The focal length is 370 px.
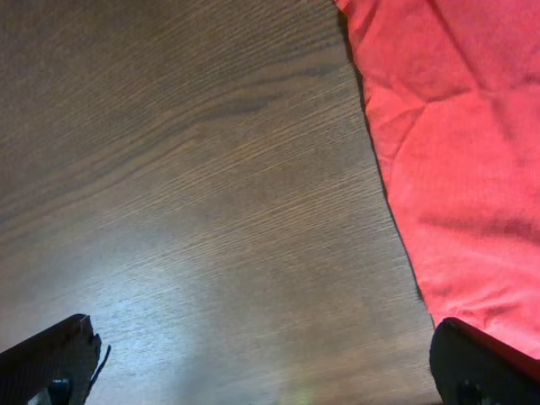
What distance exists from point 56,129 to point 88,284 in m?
0.146

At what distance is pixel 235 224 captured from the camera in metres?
0.284

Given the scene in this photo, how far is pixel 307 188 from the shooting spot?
0.861 feet

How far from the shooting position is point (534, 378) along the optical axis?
6.3 centimetres

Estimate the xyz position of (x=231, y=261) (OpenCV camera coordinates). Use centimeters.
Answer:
(-3.2, 4.9, 30.0)

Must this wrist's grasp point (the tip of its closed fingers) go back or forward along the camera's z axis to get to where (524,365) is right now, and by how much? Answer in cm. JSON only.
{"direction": "back", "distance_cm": 2.7}

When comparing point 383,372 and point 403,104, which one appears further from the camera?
point 383,372

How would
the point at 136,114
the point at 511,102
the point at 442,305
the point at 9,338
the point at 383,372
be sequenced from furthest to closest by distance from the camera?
the point at 9,338 → the point at 383,372 → the point at 442,305 → the point at 136,114 → the point at 511,102

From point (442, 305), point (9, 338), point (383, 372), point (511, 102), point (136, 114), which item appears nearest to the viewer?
point (511, 102)

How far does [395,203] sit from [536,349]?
173 mm

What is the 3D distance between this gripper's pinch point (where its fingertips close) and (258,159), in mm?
175

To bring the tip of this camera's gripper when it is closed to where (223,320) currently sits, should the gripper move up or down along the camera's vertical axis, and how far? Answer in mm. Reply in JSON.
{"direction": "down", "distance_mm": 72}

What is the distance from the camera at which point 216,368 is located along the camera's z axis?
1.181 feet

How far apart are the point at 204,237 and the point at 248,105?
0.113 metres

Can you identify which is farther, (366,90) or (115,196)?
(115,196)

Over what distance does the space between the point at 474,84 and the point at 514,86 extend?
0.021 meters

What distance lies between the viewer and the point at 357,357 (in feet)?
1.069

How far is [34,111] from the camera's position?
26.7 cm

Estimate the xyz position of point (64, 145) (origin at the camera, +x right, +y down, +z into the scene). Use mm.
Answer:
(-158, -44, 276)

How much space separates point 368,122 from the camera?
9.29 inches

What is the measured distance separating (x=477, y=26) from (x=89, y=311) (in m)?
0.384

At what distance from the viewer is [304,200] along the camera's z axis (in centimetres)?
26.7

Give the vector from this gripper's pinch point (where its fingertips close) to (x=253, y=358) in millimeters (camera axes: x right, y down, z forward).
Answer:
(-14, 113, 251)

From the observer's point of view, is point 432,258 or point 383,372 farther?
point 383,372

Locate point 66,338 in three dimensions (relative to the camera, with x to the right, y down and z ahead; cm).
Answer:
(-4.6, 3.1, 8.1)

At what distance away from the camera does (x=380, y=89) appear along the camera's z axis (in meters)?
0.222

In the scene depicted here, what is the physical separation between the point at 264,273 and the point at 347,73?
0.165 metres
